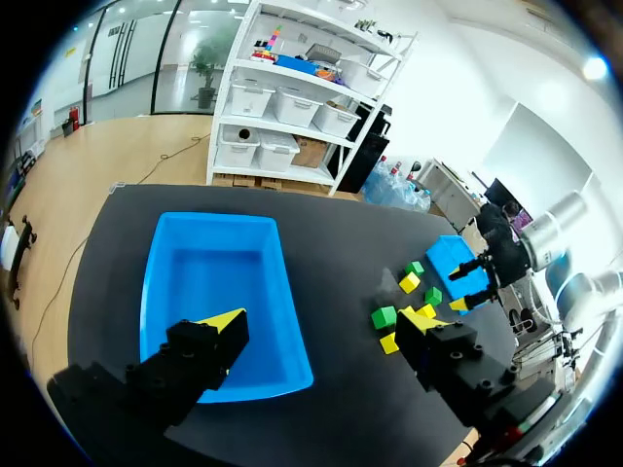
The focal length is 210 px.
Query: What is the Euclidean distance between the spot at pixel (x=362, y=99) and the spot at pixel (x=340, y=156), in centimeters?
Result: about 59.5 cm
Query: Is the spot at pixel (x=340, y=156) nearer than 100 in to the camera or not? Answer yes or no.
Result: yes
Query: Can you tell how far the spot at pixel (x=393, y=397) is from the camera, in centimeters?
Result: about 23.8 cm
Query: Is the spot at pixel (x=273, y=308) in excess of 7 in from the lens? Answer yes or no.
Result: yes
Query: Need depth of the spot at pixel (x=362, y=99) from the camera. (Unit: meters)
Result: about 1.220 m
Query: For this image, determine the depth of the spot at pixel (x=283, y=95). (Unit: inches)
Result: about 44.3 in
